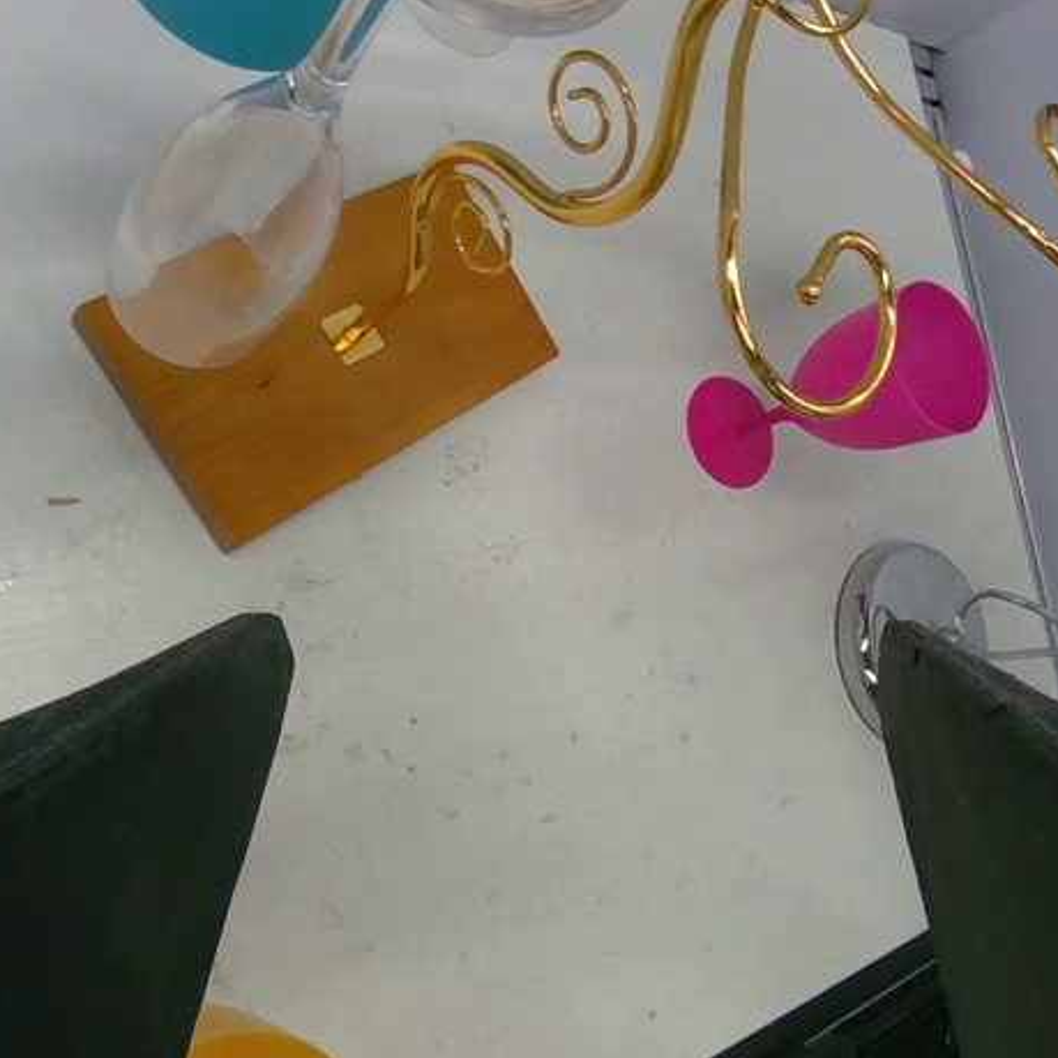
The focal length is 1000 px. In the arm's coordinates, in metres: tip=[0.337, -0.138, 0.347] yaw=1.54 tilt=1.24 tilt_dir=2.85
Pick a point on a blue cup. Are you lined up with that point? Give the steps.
Blue cup: at (243, 3)
Spot straight below the gripper: (110, 730)
Gap right in the picture ≈ -0.031 m, after correcting for the viewing angle (in raw pixels, the point is right of the landing spot)
Gap up in the picture ≈ 0.195 m
Picture right, in the arm's axes = (cos(yaw), sin(yaw)) = (cos(1.54), sin(1.54)) = (0.031, 1.000)
Picture up, in the arm's axes = (-sin(yaw), cos(yaw)) = (-1.000, 0.031)
Move = gap right · picture right + gap up · picture up = -0.031 · (0.031, 1.000) + 0.195 · (-1.000, 0.031) = (-0.196, -0.025) m
Target = tip + move = (0.337, -0.138) + (-0.196, -0.025) = (0.141, -0.163) m
Distance to move = √((-0.196)² + (-0.025)²) = 0.198 m
Lined up (within 0.02 m)? 0.198 ≥ 0.02, so no
